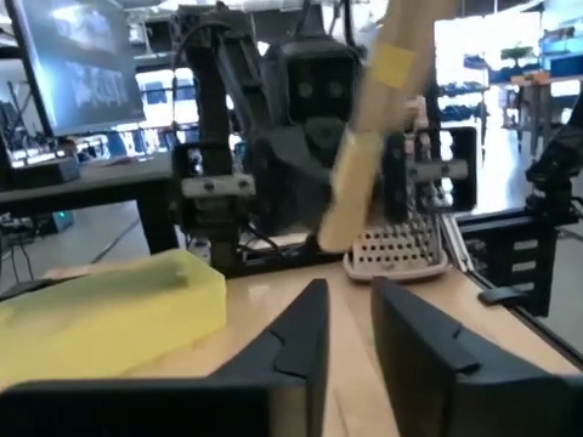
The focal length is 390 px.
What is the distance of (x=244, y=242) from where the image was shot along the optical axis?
29.26 inches

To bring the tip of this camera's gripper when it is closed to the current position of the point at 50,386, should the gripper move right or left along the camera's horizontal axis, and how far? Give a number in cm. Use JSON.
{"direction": "left", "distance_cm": 3.7}

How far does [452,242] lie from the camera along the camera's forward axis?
620mm

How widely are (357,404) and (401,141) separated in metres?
0.262

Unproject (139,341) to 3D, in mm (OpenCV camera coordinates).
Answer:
(-178, 145, 467)

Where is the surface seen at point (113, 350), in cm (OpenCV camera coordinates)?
(-20.1, 15.0, 45.2)

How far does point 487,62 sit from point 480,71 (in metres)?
0.193

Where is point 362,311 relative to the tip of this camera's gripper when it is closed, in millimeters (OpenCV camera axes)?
(81, 104, 414)

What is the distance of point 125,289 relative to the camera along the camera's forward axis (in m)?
0.626

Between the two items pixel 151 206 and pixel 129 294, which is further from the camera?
pixel 151 206

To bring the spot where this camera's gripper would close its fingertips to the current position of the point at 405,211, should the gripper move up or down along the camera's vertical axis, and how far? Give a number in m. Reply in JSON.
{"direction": "up", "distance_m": 0.024}

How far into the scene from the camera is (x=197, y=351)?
486 mm

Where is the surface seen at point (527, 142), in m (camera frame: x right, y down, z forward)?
(2.652, -0.852, 4.269)

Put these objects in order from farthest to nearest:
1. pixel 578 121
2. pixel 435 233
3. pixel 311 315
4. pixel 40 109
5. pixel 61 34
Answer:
pixel 61 34, pixel 40 109, pixel 578 121, pixel 435 233, pixel 311 315

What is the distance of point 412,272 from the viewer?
1.857 ft

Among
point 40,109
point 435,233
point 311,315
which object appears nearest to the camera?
point 311,315

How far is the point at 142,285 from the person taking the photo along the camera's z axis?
0.638 m

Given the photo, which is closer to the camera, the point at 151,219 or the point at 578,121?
the point at 578,121

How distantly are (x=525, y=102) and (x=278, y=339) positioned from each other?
512.3 centimetres

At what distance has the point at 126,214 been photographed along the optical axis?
15.389ft

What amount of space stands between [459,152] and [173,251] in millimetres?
542

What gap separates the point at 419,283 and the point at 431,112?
25.1 centimetres

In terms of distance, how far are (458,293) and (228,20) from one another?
0.451 m

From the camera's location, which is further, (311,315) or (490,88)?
(490,88)

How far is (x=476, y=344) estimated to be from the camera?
0.215ft

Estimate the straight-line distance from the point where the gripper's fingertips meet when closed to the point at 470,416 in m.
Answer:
0.058

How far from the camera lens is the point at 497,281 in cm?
73.4
